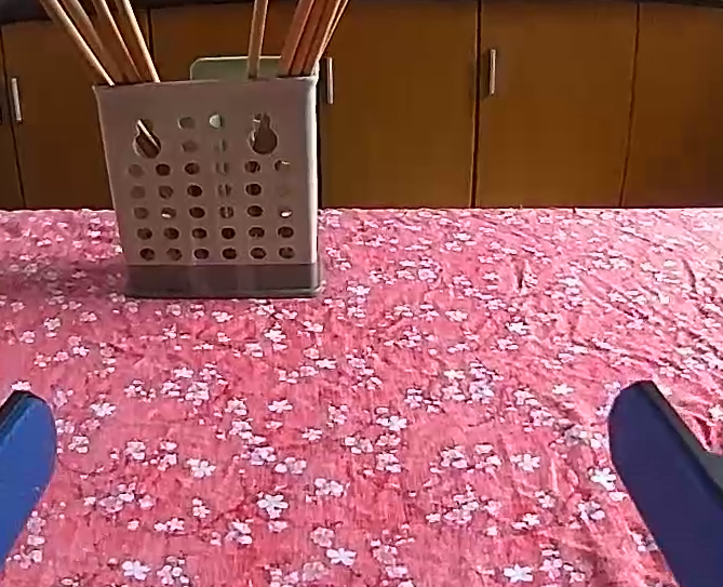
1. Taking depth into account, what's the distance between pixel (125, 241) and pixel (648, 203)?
About 159.7 centimetres apart.
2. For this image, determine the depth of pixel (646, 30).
Depth: 145.1 centimetres.
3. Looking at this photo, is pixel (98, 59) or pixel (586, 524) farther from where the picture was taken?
That's pixel (98, 59).
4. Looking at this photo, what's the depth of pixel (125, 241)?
It's roughly 40.6 centimetres from the lens.
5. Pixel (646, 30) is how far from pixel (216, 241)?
It comes to 144.6 centimetres.
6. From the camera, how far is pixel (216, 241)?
Pixel (216, 241) sits about 40.8 centimetres away.
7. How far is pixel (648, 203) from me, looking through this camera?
Looks like 168.8 centimetres.
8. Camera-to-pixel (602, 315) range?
Maybe 40.8 centimetres.
